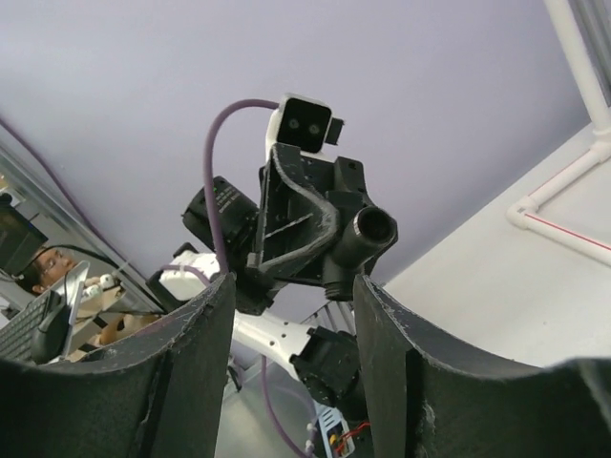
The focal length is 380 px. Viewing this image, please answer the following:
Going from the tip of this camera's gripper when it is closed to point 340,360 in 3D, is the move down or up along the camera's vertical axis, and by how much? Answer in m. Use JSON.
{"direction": "down", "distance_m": 0.146}

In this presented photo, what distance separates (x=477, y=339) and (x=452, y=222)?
356mm

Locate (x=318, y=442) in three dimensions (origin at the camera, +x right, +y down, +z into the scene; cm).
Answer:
(2.0, 32.2, 56.8)

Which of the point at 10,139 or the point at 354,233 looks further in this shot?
the point at 10,139

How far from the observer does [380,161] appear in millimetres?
758

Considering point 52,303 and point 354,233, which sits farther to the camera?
point 52,303

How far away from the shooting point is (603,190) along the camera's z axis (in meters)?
0.578

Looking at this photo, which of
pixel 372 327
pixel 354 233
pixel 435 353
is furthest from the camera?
pixel 354 233

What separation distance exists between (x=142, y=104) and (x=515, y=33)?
713 mm

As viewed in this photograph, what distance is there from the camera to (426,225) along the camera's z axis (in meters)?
0.820

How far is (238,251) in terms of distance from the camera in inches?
13.95

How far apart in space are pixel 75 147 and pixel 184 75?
235 mm

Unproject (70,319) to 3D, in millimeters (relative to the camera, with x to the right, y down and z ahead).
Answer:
(-386, 143, 607)

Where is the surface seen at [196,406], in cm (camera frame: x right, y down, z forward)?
(-2.6, 4.1, 8.7)

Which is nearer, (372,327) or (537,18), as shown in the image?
(372,327)

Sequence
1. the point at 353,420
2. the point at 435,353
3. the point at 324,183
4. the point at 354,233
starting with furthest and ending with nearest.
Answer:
the point at 353,420, the point at 324,183, the point at 354,233, the point at 435,353

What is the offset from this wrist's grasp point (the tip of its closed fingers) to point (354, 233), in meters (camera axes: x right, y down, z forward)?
(0.026, -0.020, 0.021)

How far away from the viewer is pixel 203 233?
350 millimetres

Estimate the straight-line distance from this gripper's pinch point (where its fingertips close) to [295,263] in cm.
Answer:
7.7

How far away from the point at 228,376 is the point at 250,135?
53.4 centimetres

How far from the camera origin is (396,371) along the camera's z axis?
0.269 feet

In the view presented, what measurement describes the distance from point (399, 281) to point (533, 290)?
0.838ft

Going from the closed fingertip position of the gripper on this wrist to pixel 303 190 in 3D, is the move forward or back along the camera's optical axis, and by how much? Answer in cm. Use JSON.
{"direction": "forward", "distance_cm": 8.2}

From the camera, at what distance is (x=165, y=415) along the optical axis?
0.067 metres

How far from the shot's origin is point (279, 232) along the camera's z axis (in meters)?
0.246

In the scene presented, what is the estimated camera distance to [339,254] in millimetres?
193

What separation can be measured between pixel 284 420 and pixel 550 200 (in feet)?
1.952
